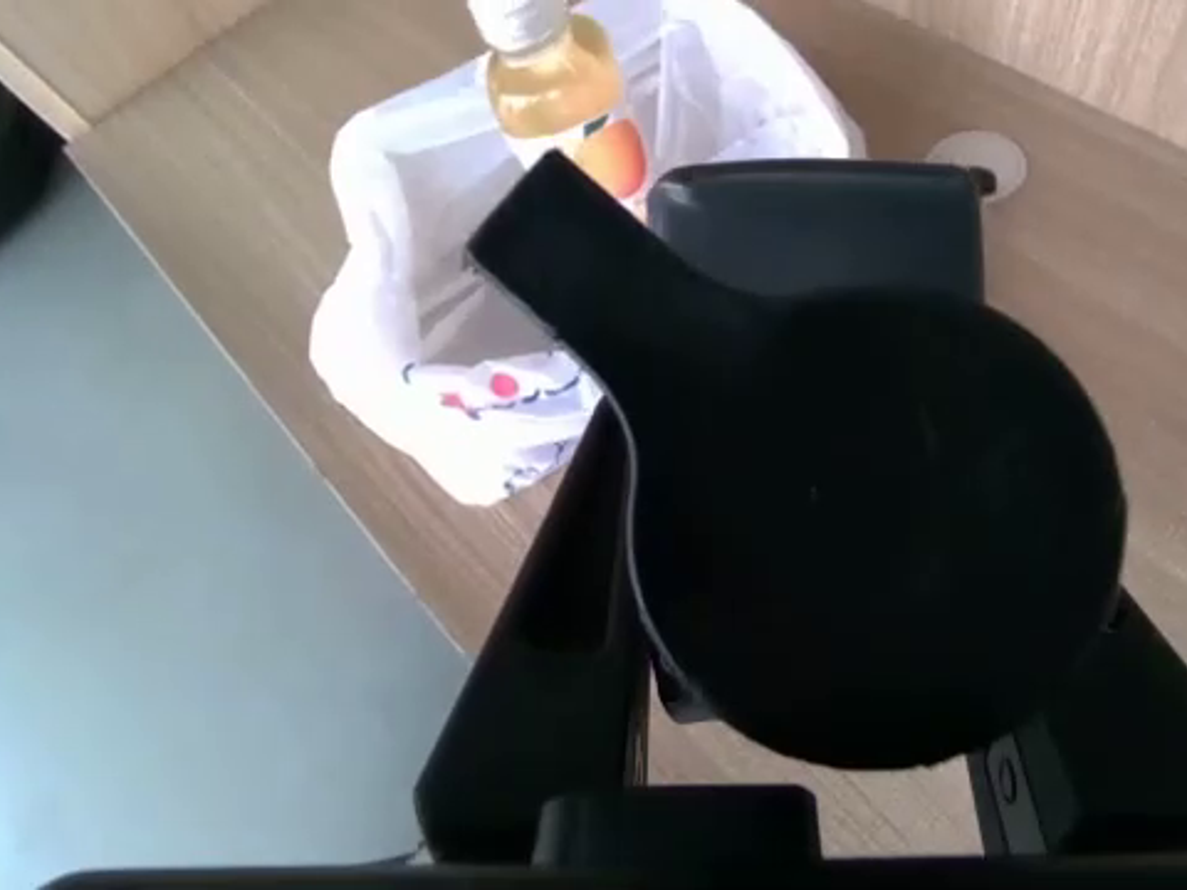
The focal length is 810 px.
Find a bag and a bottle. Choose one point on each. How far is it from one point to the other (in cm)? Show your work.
Bag: pixel (510, 419), depth ≈ 39.6 cm
Bottle: pixel (555, 82), depth ≈ 36.0 cm
Gap in the image plane ≈ 15.2 cm
Depth gap = 39.6 - 36.0 = 3.6 cm
Total distance = √(gap in the image plane² + depth gap²) = √(15.2² + 3.6²) = 15.6 cm
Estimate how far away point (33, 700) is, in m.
1.22
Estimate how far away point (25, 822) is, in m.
1.13
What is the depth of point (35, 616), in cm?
128.5
